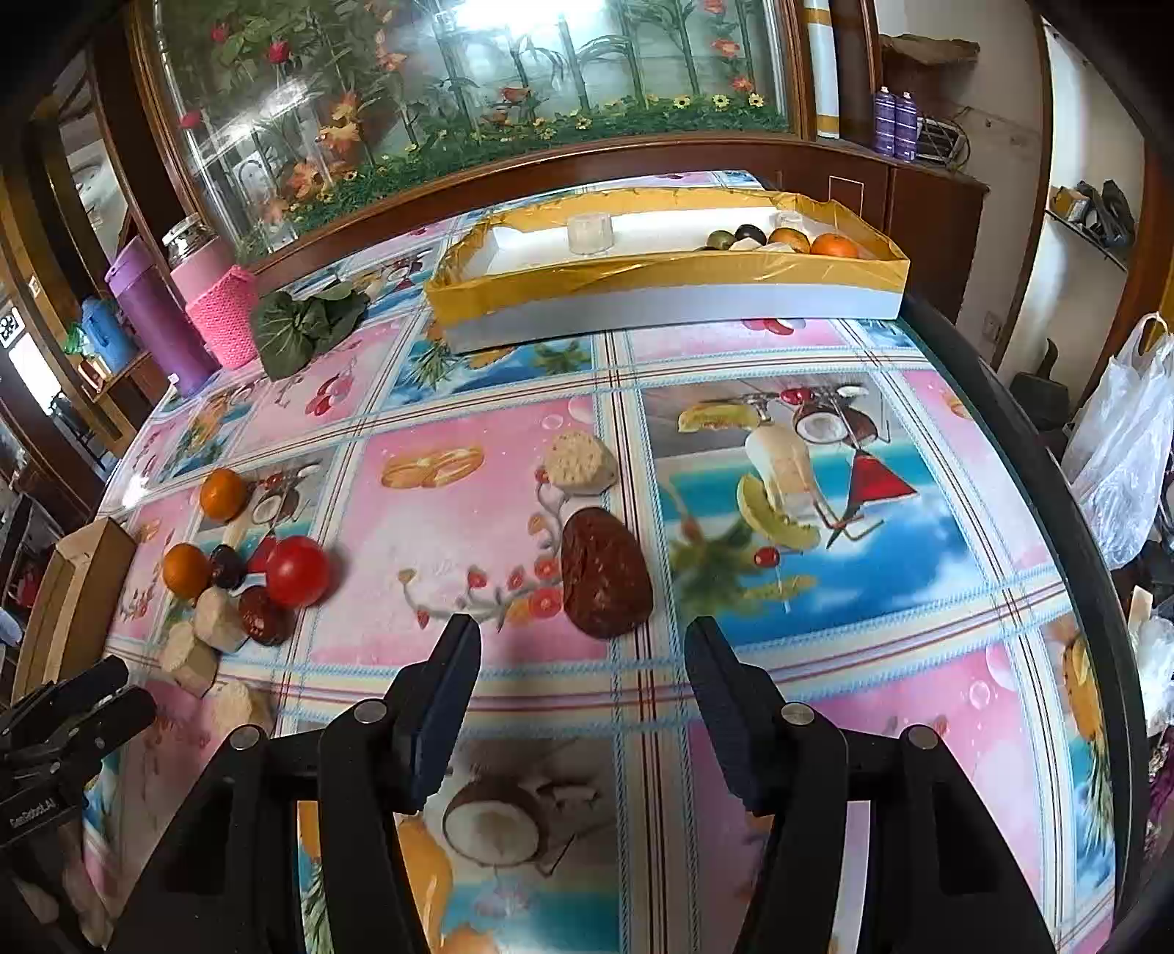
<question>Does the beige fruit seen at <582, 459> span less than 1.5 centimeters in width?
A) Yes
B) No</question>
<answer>B) No</answer>
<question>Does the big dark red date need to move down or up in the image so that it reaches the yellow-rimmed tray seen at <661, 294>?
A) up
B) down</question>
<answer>A) up</answer>
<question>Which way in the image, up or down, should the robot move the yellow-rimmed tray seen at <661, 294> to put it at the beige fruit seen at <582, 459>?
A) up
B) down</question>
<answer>B) down</answer>
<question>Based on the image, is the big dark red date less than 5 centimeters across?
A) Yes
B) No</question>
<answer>A) Yes</answer>
